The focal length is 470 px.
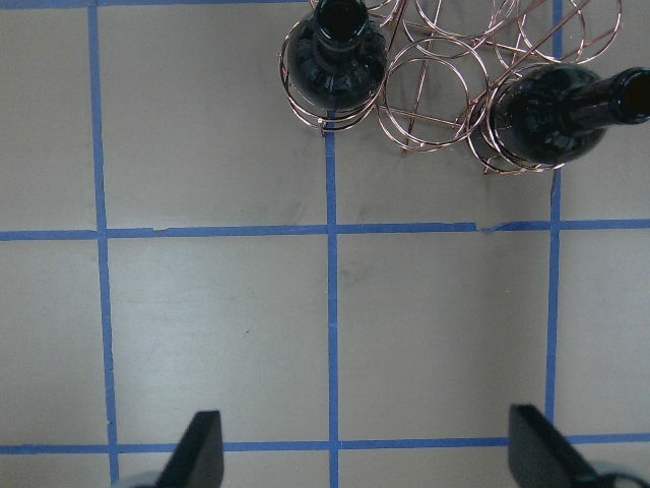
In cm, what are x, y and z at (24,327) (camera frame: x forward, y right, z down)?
(50.5, -33.1, 9.4)

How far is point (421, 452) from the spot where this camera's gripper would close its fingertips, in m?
0.41

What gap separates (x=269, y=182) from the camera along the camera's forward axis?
49.2 centimetres

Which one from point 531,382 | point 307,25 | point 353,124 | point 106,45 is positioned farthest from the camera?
point 531,382

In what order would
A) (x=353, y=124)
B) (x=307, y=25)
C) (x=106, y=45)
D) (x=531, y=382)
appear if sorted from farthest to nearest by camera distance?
(x=531, y=382) > (x=106, y=45) > (x=353, y=124) > (x=307, y=25)

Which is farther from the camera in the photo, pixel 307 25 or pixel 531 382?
pixel 531 382

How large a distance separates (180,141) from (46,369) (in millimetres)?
288

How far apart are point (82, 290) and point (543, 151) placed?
0.46 metres

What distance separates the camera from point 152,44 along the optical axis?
1.574ft

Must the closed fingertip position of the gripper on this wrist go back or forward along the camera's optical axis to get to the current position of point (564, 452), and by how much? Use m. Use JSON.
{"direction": "back", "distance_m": 0.045}

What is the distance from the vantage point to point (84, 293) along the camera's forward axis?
19.75 inches

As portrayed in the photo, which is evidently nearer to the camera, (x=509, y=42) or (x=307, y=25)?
(x=307, y=25)

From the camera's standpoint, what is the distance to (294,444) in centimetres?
51.7

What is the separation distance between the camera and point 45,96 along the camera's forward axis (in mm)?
484

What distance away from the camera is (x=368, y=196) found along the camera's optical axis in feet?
1.62

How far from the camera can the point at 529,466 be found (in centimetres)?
13.0

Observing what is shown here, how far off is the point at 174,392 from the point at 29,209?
24.8cm

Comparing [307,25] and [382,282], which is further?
[382,282]

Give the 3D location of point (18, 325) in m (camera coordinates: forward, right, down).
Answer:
(0.504, -0.337, 0.092)

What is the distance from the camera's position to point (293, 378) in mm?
511

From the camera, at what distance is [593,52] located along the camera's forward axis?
482mm

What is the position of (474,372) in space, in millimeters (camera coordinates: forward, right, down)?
(511, 157, 143)

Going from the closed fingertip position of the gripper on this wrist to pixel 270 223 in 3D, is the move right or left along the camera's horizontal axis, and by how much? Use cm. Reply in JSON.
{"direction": "left", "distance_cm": 7.5}

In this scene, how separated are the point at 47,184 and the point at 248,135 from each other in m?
0.22

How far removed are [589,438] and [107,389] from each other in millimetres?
535

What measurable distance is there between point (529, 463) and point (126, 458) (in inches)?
20.13

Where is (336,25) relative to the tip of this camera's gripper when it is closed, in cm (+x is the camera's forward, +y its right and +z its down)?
(7.6, -0.8, -16.8)
